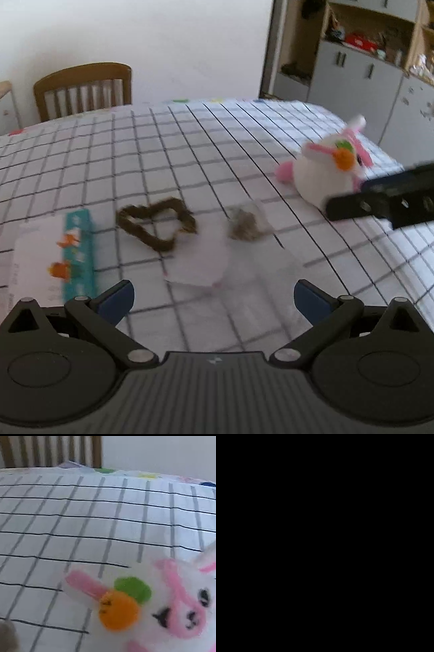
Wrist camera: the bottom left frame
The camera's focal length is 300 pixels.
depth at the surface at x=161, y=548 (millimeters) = 352
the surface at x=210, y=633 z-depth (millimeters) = 184
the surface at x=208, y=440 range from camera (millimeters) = 1111
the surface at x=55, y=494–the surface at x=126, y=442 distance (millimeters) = 789
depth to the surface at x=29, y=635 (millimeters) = 248
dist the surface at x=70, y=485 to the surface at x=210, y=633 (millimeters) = 368
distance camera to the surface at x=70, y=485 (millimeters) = 490
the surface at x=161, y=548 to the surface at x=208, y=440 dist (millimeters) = 942
